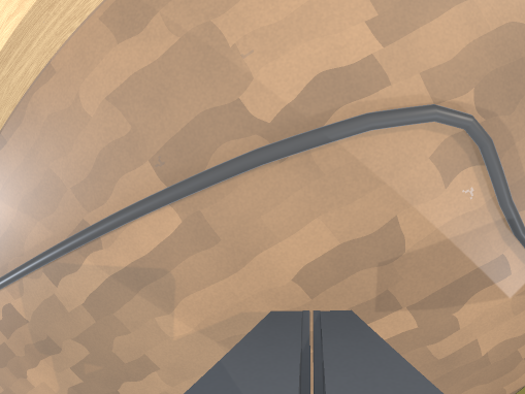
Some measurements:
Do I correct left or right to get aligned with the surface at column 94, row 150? left
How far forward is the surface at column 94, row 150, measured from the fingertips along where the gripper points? 0.012 meters
